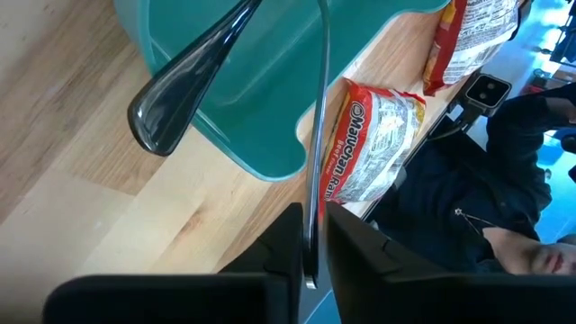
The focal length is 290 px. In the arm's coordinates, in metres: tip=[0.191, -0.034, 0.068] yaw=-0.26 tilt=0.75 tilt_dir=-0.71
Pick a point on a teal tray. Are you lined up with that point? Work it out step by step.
Teal tray: pixel (234, 117)
Spot straight below the gripper: (259, 169)
Gap right in the image ~ 0.014 m, after correcting for the viewing angle (in raw pixels, the point is left of the landing spot)
Gap up in the image ~ 0.004 m
Image right, in the arm's axes = (cos(yaw), sin(yaw)) = (cos(-0.26), sin(-0.26)) = (0.966, -0.257)
Image up, in the arm's axes = (-sin(yaw), cos(yaw)) = (0.257, 0.966)
Move = gap right * image right + gap up * image up = 0.014 * (0.966, -0.257) + 0.004 * (0.257, 0.966) = (0.015, 0.000) m
Target = tip + move = (0.191, -0.034) + (0.015, 0.000) = (0.206, -0.034) m
Length of the move = sqrt(0.015**2 + 0.000**2) = 0.015 m
Lined up (within 0.02 m)? 0.015 < 0.02, so yes
